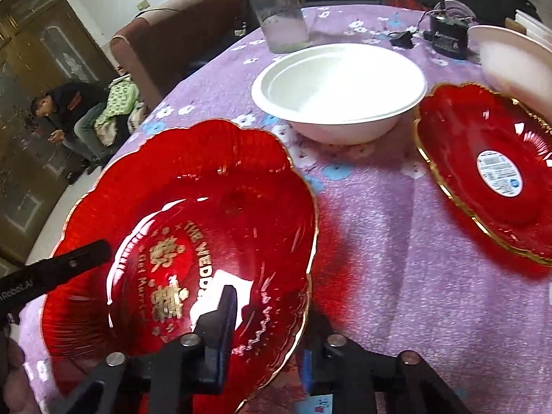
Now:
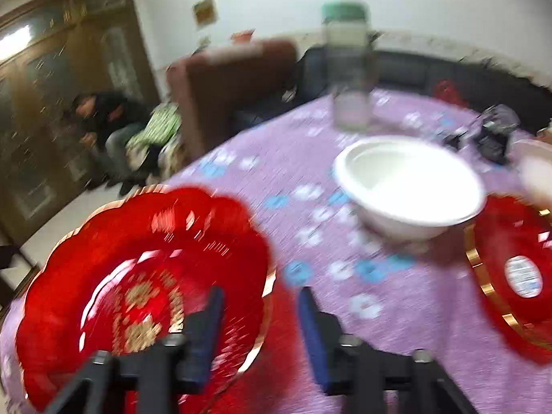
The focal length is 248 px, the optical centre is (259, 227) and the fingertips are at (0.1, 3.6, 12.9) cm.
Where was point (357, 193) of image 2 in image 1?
[279, 109]
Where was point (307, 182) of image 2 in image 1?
[242, 111]
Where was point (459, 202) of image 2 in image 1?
[398, 92]
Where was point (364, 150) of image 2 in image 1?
[288, 65]
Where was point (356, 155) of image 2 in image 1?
[277, 72]
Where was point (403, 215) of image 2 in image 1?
[327, 121]
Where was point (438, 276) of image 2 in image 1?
[385, 179]
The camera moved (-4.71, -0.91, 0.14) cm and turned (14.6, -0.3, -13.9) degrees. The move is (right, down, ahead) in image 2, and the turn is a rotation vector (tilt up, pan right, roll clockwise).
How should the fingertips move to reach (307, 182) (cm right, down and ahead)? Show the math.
Same point in image 1: (242, 111)
Lens distortion: small
With the camera's turn undone = (242, 111) rotated by (-14.6, 0.3, 13.9) degrees = (263, 180)
Shift in x = 263 - 307 = -44 px
Pixels from centre = 263 - 259 = 4 px
Depth = (focal length * move right - pixels from centre * move ahead) / shift = (248 * (-4.71) - 4 * 0.14) / (-44) = (-1168.08 - 0.56) / (-44) = -1168.64 / (-44) = 26.6 cm
Right of the camera ≈ 5.3 cm
Down from the camera ≈ -4.9 cm
Offset = (right, down, depth) - fingertips = (5.3, -4.9, 26.6) - (0.1, 3.6, 12.9) = (5.2, -8.5, 13.7) cm
Between the fingers? no
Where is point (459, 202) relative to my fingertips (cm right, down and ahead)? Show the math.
Same point in image 1: (398, 92)
Lens distortion: too large to triangulate
Estimated depth ≈ 15.5 cm
Right of the camera ≈ 16.7 cm
Down from the camera ≈ -2.1 cm
Offset = (right, down, depth) - fingertips = (16.7, -2.1, 15.5) - (0.1, 3.6, 12.9) = (16.6, -5.7, 2.6) cm
Between the fingers? no
